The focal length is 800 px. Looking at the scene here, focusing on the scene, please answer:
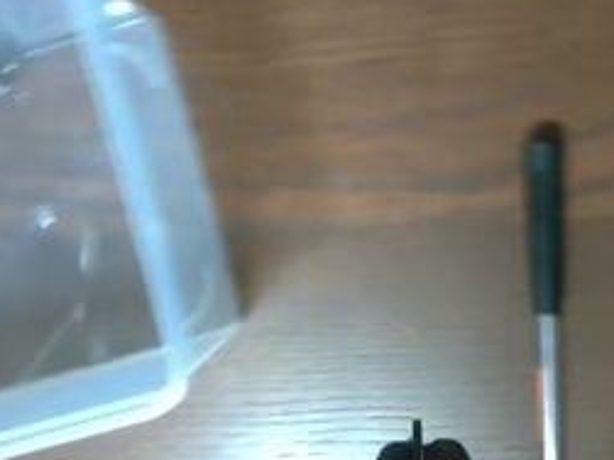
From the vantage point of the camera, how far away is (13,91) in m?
0.421

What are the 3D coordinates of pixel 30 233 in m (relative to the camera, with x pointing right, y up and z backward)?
(-0.137, -0.002, -0.424)

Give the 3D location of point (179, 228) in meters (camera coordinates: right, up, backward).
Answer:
(-0.060, 0.001, -0.403)

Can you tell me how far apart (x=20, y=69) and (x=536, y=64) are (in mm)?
256

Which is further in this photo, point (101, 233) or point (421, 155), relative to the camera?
point (101, 233)

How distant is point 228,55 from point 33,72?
0.102 metres

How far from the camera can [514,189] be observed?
0.360 meters

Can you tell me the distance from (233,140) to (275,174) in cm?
2.6

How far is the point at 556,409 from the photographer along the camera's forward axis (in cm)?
35.8

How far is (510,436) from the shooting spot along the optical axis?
369 millimetres

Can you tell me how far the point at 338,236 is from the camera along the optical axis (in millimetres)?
383

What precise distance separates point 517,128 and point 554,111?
1.8 centimetres

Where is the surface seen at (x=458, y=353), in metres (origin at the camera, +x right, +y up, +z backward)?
(0.073, -0.059, -0.372)

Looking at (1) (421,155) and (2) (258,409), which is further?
(2) (258,409)

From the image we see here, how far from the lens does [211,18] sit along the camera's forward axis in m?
0.391

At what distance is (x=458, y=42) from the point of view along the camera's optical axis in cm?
36.2

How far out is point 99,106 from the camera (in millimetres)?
409

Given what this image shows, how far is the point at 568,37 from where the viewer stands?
0.348 metres

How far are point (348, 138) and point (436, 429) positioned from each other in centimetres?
14.5

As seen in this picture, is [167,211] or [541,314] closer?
[541,314]

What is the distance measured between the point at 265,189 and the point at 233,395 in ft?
0.338
